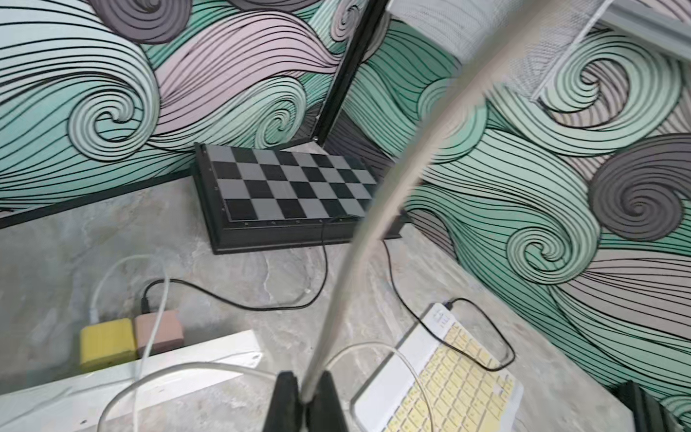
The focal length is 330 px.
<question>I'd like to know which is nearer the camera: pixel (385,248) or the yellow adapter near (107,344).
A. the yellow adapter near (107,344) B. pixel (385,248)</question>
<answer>A. the yellow adapter near (107,344)</answer>
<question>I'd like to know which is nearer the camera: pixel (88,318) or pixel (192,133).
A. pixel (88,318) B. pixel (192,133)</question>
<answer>A. pixel (88,318)</answer>
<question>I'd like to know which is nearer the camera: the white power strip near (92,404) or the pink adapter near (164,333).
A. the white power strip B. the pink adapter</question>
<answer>A. the white power strip</answer>
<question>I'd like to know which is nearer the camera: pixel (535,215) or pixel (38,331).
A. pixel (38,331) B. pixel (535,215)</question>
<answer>A. pixel (38,331)</answer>
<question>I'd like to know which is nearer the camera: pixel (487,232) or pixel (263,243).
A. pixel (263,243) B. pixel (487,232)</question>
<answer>A. pixel (263,243)</answer>
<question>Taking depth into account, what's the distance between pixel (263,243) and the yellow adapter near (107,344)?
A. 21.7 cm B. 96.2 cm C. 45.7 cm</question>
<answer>A. 21.7 cm</answer>
